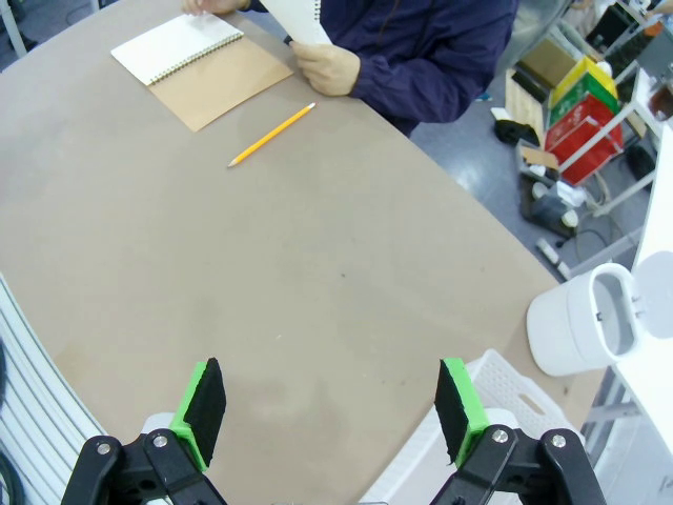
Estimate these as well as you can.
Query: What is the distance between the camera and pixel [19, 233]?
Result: approx. 396 millimeters
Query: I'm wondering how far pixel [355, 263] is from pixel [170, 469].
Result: approx. 419 millimeters
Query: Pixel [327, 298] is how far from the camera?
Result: approx. 465 millimeters
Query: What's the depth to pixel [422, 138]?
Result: approx. 1797 millimeters
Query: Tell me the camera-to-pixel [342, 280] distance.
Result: approx. 478 millimeters
